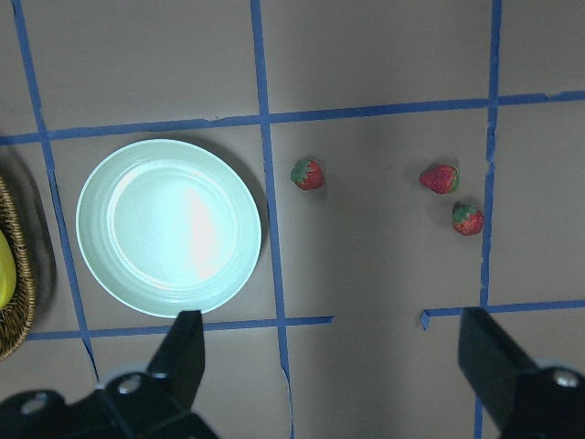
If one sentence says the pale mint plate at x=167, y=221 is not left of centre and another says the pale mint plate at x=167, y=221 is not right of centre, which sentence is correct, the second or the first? the second
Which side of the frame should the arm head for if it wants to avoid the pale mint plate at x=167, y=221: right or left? right
